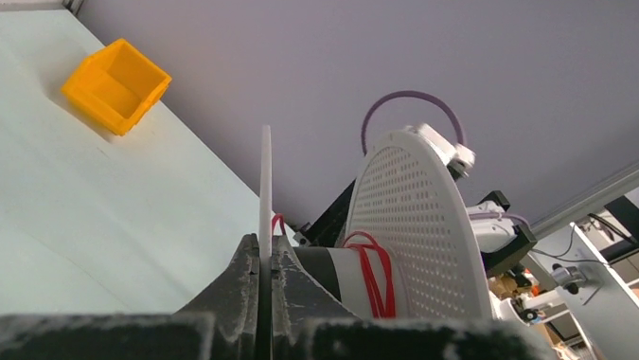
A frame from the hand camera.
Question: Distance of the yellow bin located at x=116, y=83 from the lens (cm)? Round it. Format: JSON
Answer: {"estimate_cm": 80}

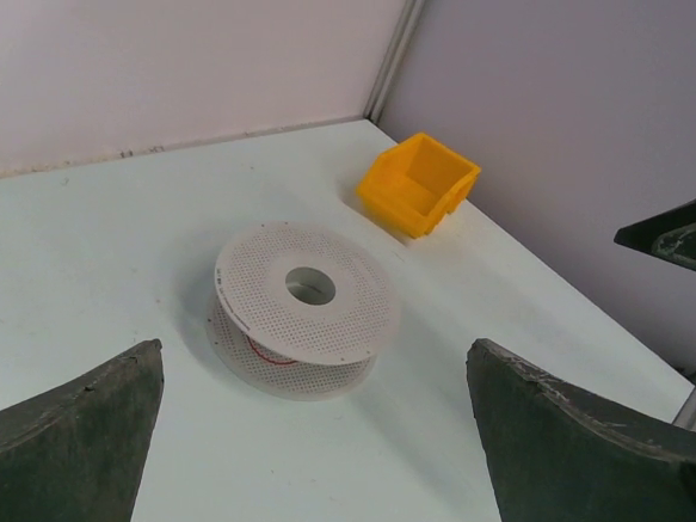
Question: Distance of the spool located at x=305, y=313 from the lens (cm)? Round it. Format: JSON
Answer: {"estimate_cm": 51}

